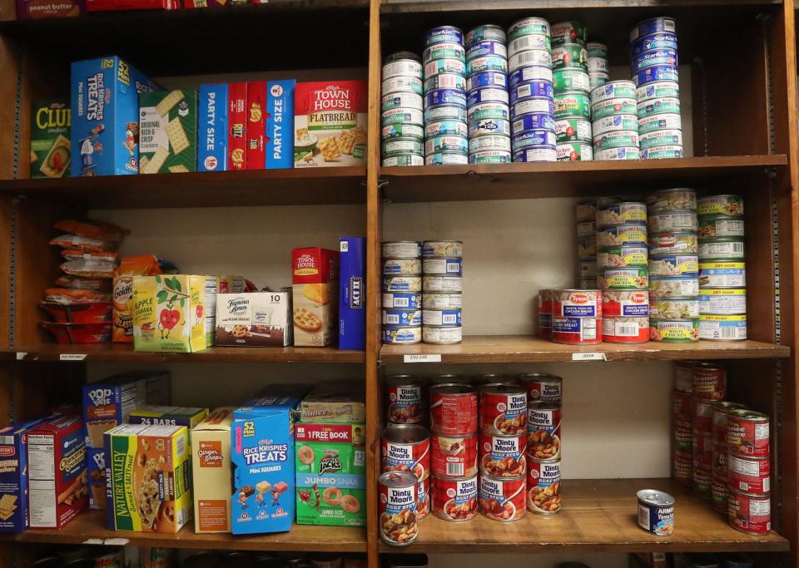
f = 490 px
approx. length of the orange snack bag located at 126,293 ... 19.0 cm
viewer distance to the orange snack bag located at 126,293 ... 105.6 cm
